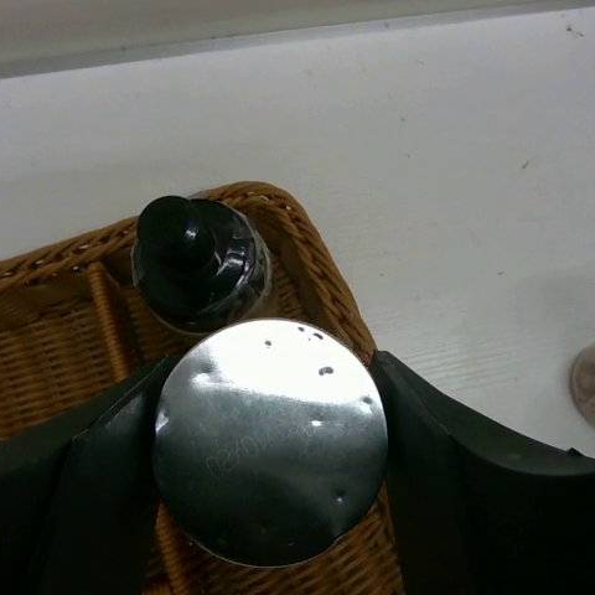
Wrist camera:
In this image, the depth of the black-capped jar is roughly 19.3 centimeters.
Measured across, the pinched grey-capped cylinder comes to 5.2 centimeters.
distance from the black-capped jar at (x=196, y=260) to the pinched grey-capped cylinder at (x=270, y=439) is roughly 10.2 centimeters
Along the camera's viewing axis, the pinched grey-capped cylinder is 10.9 centimeters out.
